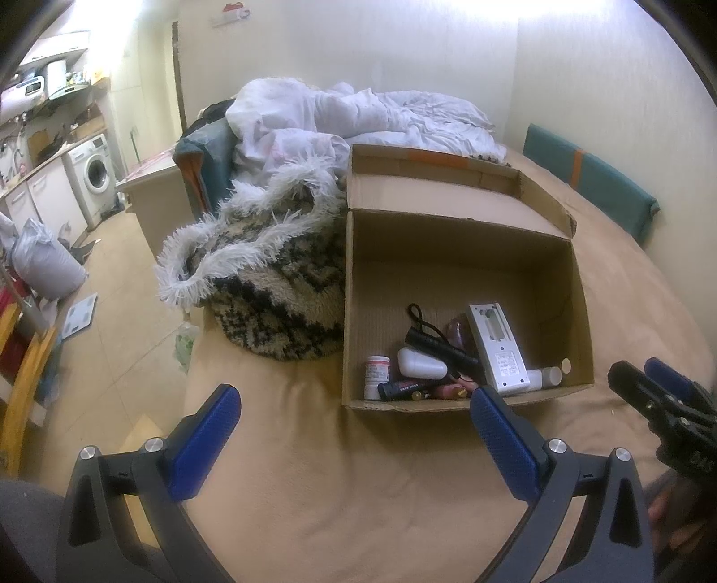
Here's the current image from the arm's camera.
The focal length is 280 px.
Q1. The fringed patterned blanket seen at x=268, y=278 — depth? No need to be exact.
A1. ~12 in

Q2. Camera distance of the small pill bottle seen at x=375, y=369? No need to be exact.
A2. ~11 in

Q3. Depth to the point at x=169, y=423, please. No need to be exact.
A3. ~28 in

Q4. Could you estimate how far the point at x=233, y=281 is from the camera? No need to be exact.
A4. ~12 in

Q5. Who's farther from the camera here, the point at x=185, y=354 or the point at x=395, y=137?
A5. the point at x=395, y=137

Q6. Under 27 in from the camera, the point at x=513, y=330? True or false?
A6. true

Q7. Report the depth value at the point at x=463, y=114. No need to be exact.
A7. ~48 in

